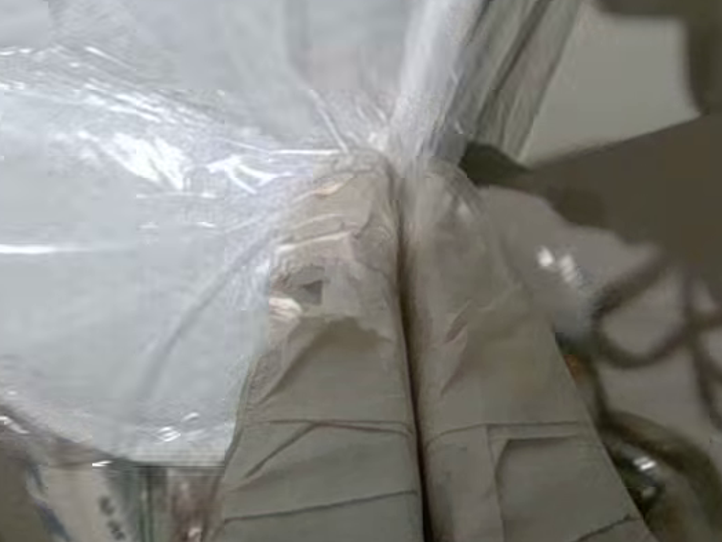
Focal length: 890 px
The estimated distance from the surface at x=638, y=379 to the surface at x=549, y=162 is 95 mm.
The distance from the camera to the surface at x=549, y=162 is 343 mm.
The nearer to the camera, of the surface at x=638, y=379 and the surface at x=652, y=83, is the surface at x=652, y=83.
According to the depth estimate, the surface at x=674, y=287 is 341 mm from the camera.
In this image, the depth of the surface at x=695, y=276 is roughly 335 mm.
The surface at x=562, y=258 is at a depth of 357 mm.
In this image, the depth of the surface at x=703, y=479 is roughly 368 mm.
